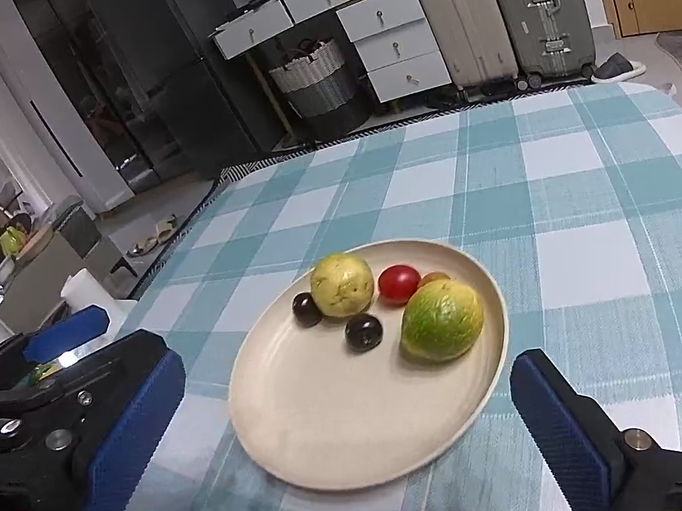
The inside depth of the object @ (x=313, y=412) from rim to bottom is 2 cm.
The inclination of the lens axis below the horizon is 34°.
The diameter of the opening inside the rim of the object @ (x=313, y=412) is 19 cm.
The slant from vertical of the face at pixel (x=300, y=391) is 89°.
